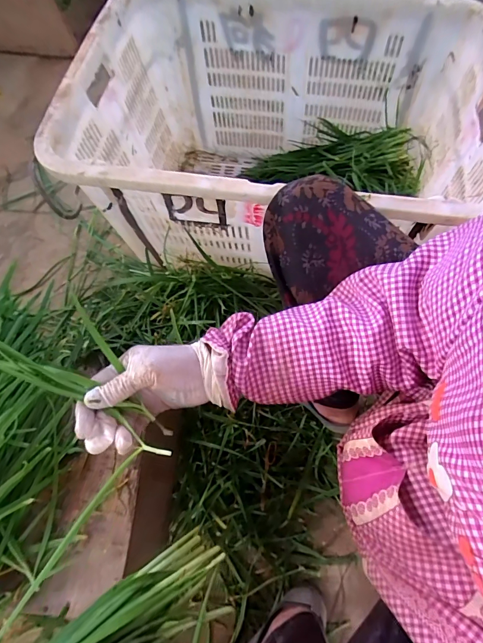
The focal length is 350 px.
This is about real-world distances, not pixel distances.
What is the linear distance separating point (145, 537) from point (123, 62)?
2.759ft

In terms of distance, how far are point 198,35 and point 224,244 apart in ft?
1.424

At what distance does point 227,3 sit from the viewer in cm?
62.5

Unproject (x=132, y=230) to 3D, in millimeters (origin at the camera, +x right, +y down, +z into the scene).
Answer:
(-198, -168, 663)

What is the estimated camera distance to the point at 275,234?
39.6 centimetres

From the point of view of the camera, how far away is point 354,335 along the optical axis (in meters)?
0.336

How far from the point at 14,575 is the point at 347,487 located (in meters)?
0.414

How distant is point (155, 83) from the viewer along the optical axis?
2.535 ft

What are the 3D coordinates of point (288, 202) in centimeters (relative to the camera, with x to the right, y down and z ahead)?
(5.2, -12.9, 37.8)

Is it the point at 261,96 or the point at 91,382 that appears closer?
the point at 91,382

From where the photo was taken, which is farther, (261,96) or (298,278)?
(261,96)

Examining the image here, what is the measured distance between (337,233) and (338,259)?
1.12 inches

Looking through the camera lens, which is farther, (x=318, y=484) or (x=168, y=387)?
(x=318, y=484)

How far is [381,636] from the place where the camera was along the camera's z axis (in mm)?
307

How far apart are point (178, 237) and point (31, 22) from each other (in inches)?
35.91

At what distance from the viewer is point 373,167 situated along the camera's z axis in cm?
78.5

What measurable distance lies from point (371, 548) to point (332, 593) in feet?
1.095

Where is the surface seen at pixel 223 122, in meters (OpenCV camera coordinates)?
(-0.043, -0.500, 0.883)

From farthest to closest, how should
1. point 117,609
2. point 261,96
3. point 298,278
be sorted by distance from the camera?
1. point 261,96
2. point 298,278
3. point 117,609

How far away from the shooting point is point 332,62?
0.717 metres

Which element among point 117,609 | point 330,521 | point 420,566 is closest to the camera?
point 117,609

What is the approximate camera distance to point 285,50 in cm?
70.2

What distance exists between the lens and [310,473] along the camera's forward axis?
651mm
